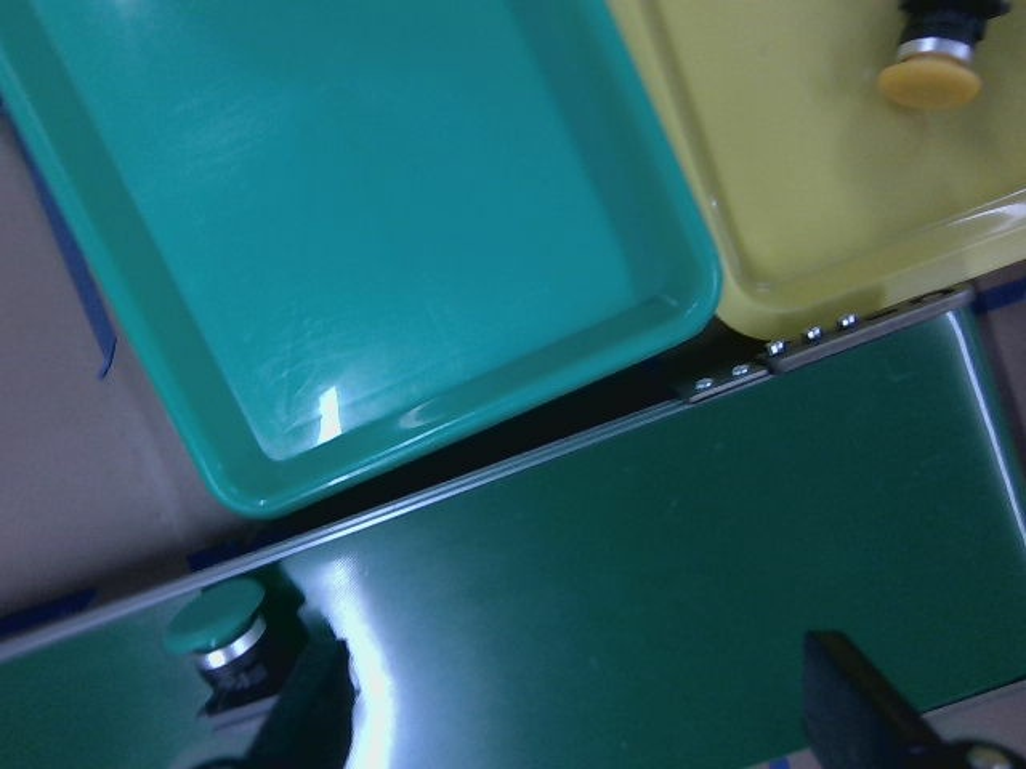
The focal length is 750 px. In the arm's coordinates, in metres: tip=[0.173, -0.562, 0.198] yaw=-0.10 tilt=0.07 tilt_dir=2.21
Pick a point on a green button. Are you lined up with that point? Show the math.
Green button: at (222, 612)
Spot straight below the gripper: (562, 510)
Offset right in the image ≈ -0.136 m
Offset up in the image ≈ -0.038 m
Image right, in the arm's axes = (cos(yaw), sin(yaw)) = (cos(-0.10), sin(-0.10)) = (0.995, -0.100)
Image up, in the arm's axes = (-sin(yaw), cos(yaw)) = (0.100, 0.995)
Move = offset right · image right + offset up · image up = -0.136 · (0.995, -0.100) + (-0.038) · (0.100, 0.995) = (-0.139, -0.024) m
New position = tip + move = (0.173, -0.562) + (-0.139, -0.024) = (0.034, -0.586) m
Length of the move = √((-0.139)² + (-0.024)²) = 0.141 m
Lined up (within 0.02 m)? 0.141 ≥ 0.02, so no
